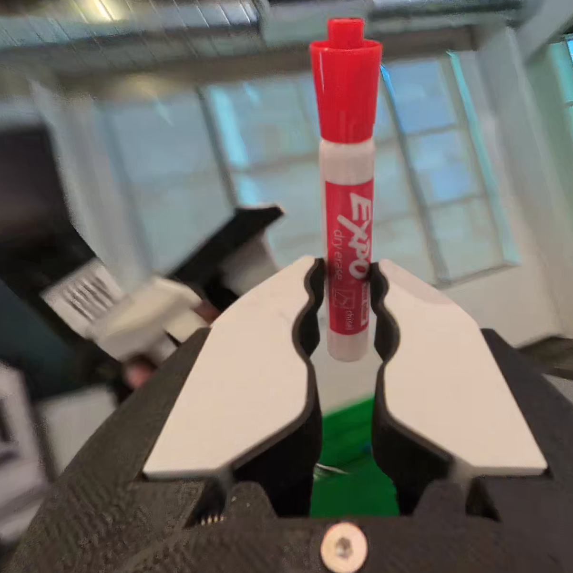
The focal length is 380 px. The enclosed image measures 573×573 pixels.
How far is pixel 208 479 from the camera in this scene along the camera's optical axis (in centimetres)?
6.6

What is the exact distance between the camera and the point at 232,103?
311.7cm

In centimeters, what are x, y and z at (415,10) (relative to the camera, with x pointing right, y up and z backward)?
(90.9, 190.7, -248.3)

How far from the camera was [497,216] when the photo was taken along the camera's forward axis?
321.4cm

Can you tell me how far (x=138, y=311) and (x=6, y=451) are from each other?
90.9cm

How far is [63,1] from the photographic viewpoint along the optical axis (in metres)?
2.256

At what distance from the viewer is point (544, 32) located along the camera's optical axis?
263.1cm

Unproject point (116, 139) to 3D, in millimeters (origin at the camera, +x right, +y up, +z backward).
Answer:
(-1182, 1083, -3044)

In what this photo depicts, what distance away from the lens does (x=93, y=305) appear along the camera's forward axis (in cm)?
26.4

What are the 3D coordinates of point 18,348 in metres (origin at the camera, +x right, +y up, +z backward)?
(-0.829, -0.192, -1.413)

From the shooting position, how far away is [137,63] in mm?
2958

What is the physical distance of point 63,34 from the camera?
89.32 inches

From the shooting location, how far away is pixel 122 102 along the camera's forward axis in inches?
120.17
